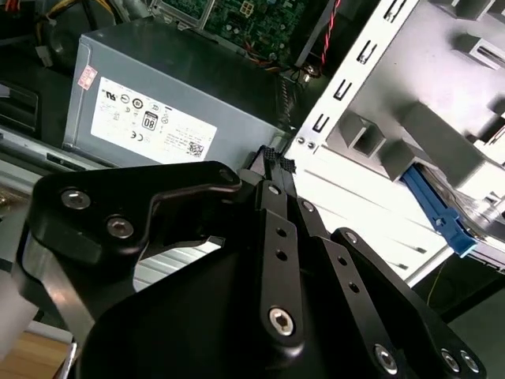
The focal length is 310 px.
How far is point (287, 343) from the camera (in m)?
0.059
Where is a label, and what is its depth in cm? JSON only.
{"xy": [130, 120], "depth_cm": 20.4}
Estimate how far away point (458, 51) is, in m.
0.309
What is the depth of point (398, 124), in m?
0.354
